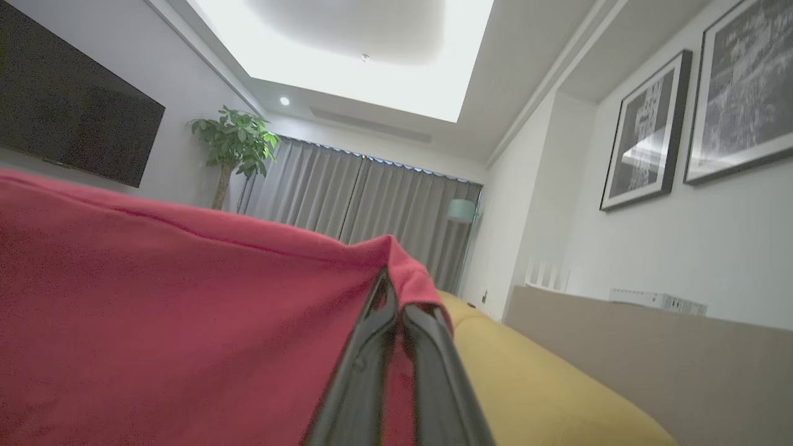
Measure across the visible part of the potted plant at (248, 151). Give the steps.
True span ≈ 76.6 cm
Opposite edges: (205, 163), (276, 144)
Span in the image = sqrt((276 - 205)^2 + (163 - 144)^2) = 73 px
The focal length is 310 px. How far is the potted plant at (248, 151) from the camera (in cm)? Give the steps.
Depth = focal length * true span / span in the image = 310 * 76.6 / 73 = 325.3 cm
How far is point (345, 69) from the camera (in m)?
2.756
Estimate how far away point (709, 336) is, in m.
0.557
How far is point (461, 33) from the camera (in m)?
2.012
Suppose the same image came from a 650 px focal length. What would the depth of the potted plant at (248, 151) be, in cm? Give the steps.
Depth = focal length * true span / span in the image = 650 * 76.6 / 73 = 682.1 cm
